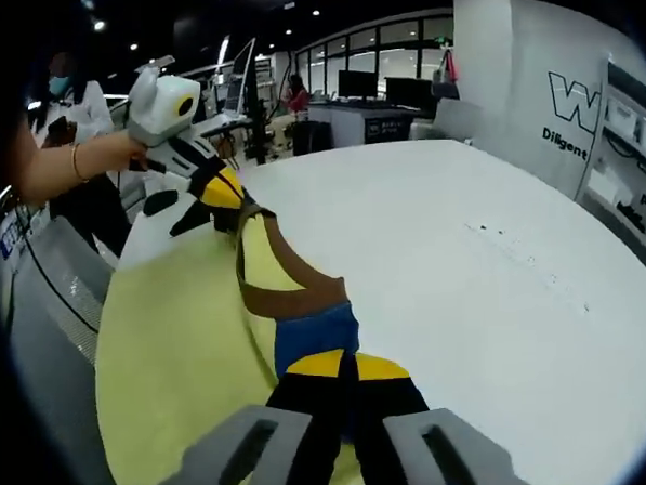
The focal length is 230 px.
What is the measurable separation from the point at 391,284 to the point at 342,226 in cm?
11.9

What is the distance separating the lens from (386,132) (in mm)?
1993

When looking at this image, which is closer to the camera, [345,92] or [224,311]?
[224,311]

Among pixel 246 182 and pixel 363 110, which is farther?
pixel 363 110

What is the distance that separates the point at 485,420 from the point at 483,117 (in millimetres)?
2348

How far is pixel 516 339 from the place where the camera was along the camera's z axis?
0.507 ft

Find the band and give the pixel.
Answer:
[293,301]

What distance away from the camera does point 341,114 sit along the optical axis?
2.067 meters

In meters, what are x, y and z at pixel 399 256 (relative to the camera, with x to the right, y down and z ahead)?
(0.093, 0.016, 0.267)

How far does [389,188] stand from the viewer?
412mm

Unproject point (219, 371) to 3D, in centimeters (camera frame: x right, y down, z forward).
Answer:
(-9.4, 11.2, 16.3)

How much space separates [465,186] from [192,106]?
52.3cm

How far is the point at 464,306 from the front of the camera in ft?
0.653

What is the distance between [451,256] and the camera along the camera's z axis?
261mm

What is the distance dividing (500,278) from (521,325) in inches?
2.82

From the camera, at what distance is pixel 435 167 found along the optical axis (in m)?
0.520

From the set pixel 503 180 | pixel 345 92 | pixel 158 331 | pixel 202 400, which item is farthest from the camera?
pixel 345 92

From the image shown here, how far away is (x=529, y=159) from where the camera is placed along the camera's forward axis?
1.450 m
